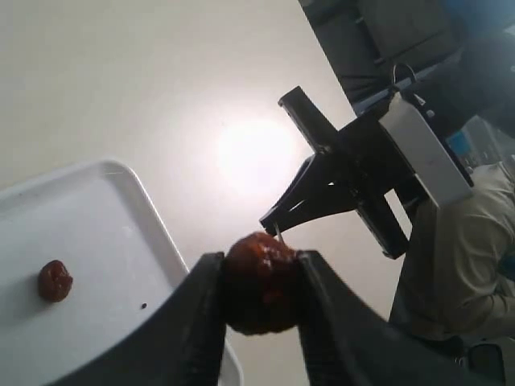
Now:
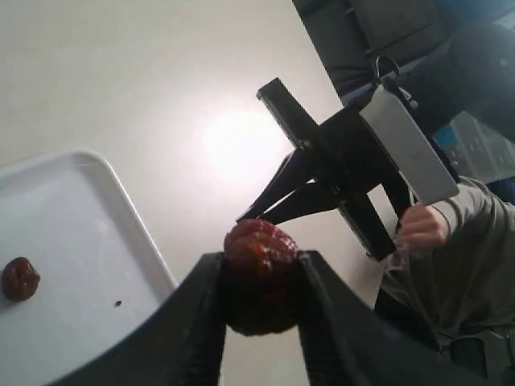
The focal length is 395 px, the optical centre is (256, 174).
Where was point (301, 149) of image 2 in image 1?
[321, 154]
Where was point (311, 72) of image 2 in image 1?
[324, 82]
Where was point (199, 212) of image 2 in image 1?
[218, 219]
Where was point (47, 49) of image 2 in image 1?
[76, 64]
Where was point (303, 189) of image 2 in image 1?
[323, 191]
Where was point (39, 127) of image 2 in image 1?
[70, 138]
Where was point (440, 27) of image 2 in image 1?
[451, 35]
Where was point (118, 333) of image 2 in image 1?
hidden
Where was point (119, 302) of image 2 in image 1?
[144, 305]
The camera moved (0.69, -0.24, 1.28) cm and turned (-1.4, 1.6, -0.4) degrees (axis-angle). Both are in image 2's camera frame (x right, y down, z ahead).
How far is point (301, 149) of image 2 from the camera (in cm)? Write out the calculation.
In image 1: (321, 154)
Lens distortion: small
Corrected for the turn = (321, 154) rotated by (1.4, -1.6, 0.4) degrees = (310, 145)
Shift in x = 310 − 301 = 9 px, too small to triangulate
Estimated depth ≈ 27.1 cm
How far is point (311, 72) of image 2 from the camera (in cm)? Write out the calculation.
In image 1: (324, 82)
Lens distortion: small
Corrected for the turn = (324, 82) rotated by (1.4, -1.6, 0.4) degrees = (314, 73)
Shift in x = 314 − 311 = 3 px, too small to triangulate
Estimated depth ≈ 82.7 cm
